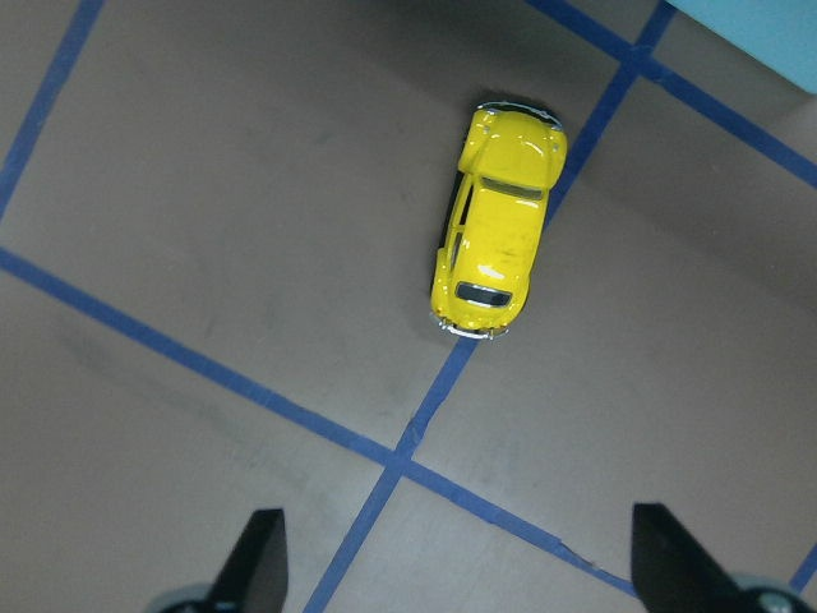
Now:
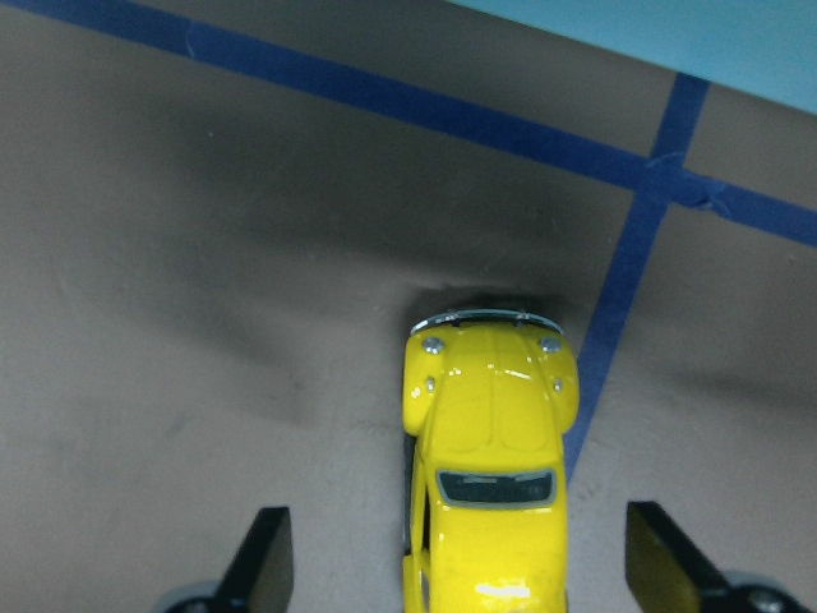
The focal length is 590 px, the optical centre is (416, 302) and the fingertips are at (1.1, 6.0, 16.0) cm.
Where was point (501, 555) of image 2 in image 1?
[507, 218]
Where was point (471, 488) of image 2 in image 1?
[498, 186]
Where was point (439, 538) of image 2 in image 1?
[476, 204]
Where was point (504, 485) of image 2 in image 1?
[516, 189]
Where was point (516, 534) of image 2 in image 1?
[517, 210]
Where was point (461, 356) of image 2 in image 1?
[504, 125]
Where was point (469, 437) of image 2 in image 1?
[501, 163]
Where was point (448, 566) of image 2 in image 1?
[478, 219]
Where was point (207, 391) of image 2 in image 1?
[346, 121]
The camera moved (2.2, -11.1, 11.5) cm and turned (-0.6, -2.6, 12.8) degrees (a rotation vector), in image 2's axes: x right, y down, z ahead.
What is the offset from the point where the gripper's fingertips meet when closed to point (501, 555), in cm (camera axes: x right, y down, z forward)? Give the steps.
Match in image 1: (507, 218)
Lens distortion: small
Corrected for the turn = (507, 218) rotated by (0.6, 2.6, -12.8) degrees = (513, 190)
Parallax in y = 190 - 555 = -365 px
Pixels from centre = 190 - 302 = -112 px
Depth = (focal length · move down - pixels from centre · move ahead) / parallax = (590 · (-11.1) - (-112) · 11.5) / (-365) = (-6549 - (-1288)) / (-365) = -5261 / (-365) = 14.4 cm
Right of the camera = (x - centre x) · depth / focal length = (501 - 416) · 14.4 / 590 = 2.1 cm
Down from the camera = (y - centre y) · depth / focal length = (555 - 302) · 14.4 / 590 = 6.2 cm
From the fingertips = (right, down, depth) - fingertips = (2.1, 6.2, 14.4) - (1.1, 6.0, 16.0) = (1.0, 0.2, -1.6) cm
Would the fingertips close on that exact spot? yes
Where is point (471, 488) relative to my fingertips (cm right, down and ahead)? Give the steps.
Match in image 1: (498, 186)
Lens distortion: small
Corrected for the turn = (498, 186) rotated by (0.6, 2.6, -12.8) degrees = (497, 160)
Parallax in y = 160 - 488 = -328 px
Pixels from centre = 160 - 302 = -142 px
Depth = (focal length · move down - pixels from centre · move ahead) / parallax = (590 · (-11.1) - (-142) · 11.5) / (-328) = (-6549 - (-1633)) / (-328) = -4916 / (-328) = 15.0 cm
Right of the camera = (x - centre x) · depth / focal length = (471 - 416) · 15.0 / 590 = 1.4 cm
Down from the camera = (y - centre y) · depth / focal length = (488 - 302) · 15.0 / 590 = 4.7 cm
From the fingertips = (right, down, depth) - fingertips = (1.4, 4.7, 15.0) - (1.1, 6.0, 16.0) = (0.3, -1.3, -1.0) cm
Would the fingertips close on that exact spot? maybe
